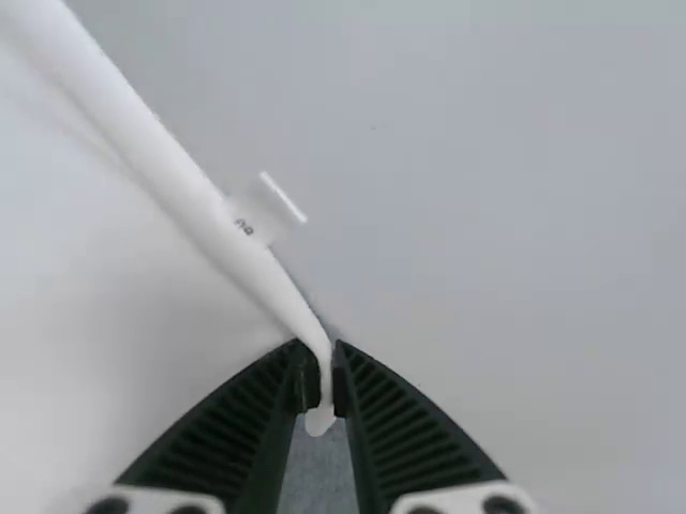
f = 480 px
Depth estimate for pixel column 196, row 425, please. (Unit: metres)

I'd estimate 0.091 m.

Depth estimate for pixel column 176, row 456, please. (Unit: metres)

I'd estimate 0.083 m.

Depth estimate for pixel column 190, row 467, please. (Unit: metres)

I'd estimate 0.081 m.

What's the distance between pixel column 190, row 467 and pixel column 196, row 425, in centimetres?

Roughly 1.0 cm.

